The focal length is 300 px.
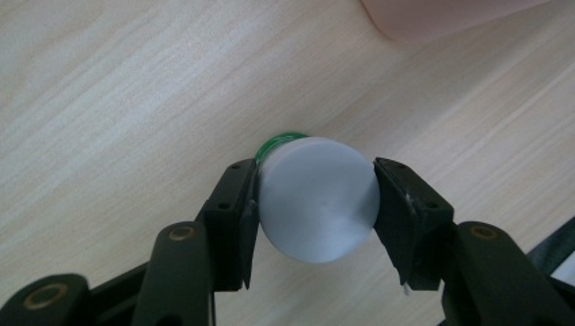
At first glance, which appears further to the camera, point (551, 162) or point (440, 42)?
point (551, 162)

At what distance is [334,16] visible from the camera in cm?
13.8

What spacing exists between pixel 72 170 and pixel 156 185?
0.036 m

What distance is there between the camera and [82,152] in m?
0.129

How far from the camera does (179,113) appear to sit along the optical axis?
0.134m

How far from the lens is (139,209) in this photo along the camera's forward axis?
0.139 metres

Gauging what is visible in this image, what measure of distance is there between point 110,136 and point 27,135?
32 mm

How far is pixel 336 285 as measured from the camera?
168 millimetres

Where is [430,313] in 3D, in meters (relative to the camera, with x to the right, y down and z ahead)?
(0.091, 0.095, 0.185)

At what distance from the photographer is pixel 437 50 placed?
0.151 meters

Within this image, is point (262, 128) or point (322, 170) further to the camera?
point (262, 128)

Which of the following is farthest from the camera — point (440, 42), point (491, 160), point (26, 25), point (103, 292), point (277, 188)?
point (491, 160)

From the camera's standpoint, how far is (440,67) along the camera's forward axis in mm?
153

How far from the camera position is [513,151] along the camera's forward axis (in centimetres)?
17.3

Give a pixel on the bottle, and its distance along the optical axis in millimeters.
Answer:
(316, 198), 92 millimeters

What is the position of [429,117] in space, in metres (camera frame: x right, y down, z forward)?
(0.076, -0.025, 0.158)

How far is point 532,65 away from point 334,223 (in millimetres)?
158

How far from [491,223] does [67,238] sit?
0.233 metres
